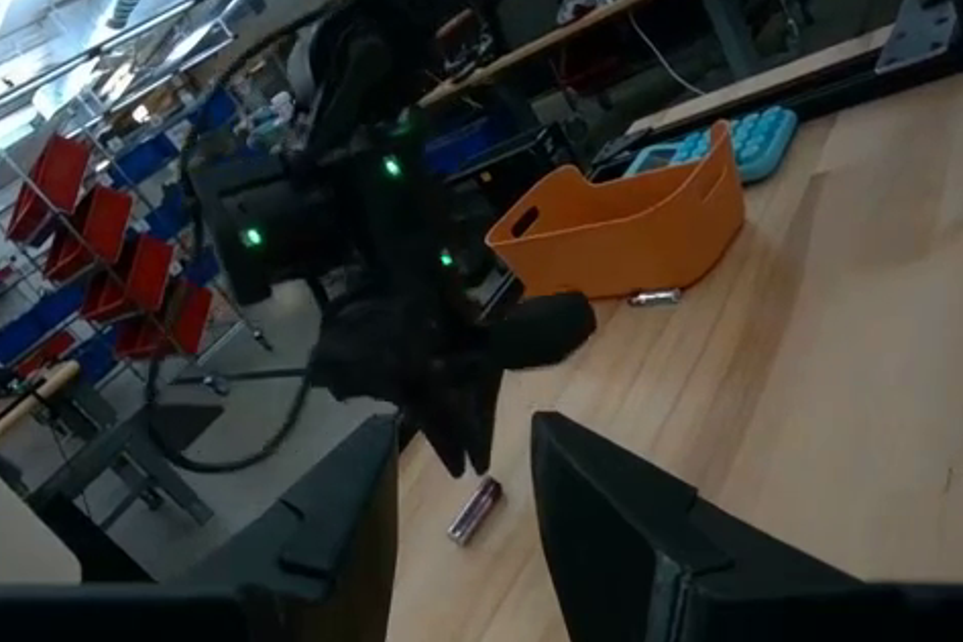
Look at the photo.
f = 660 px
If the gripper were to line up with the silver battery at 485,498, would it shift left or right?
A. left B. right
B.

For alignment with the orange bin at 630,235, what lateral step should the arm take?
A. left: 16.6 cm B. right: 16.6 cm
B.

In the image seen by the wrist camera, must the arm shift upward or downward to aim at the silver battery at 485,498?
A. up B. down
B.

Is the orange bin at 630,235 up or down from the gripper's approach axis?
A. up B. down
B.

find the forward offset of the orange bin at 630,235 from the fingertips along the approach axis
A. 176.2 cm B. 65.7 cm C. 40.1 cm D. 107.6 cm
C.

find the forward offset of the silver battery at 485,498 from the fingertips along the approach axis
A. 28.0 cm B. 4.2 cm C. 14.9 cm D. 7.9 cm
A.

